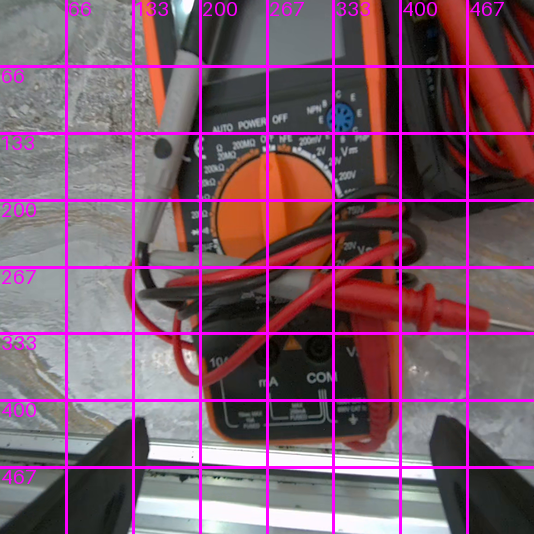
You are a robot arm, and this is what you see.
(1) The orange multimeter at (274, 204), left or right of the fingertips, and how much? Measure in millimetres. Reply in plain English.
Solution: To line the gripper up with the orange multimeter at (274, 204), it needs to move 7 millimeters left.
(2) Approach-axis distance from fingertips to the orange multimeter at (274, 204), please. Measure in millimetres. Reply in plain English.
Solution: Projected onto the approach axis, the distance from the fingertips to the orange multimeter at (274, 204) comes to 35 millimeters.
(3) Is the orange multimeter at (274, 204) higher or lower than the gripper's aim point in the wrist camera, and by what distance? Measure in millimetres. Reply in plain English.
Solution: For the arm to point straight at the orange multimeter at (274, 204), its up/down shift in the gripper's own frame is 58 millimeters up.
